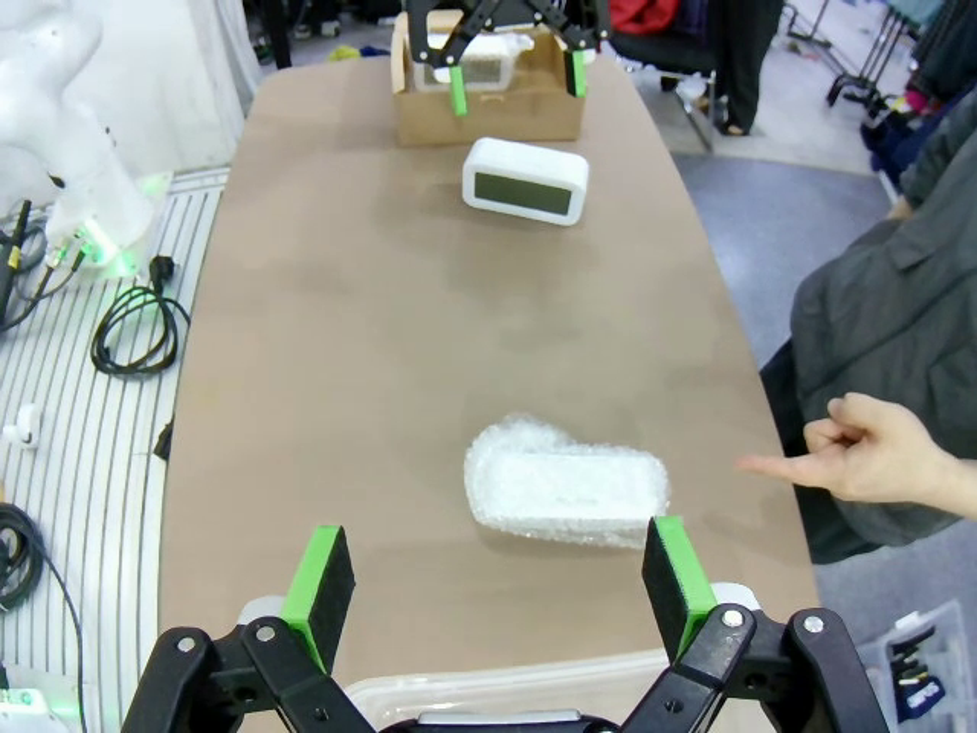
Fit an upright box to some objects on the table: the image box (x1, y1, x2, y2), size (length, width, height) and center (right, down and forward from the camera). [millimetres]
bubble wrap package: [464, 415, 669, 550]; [150, 86, 84]; [56, 106, 425] mm
white digital clock: [463, 137, 589, 226]; [134, 52, 72]; [41, -203, 605] mm

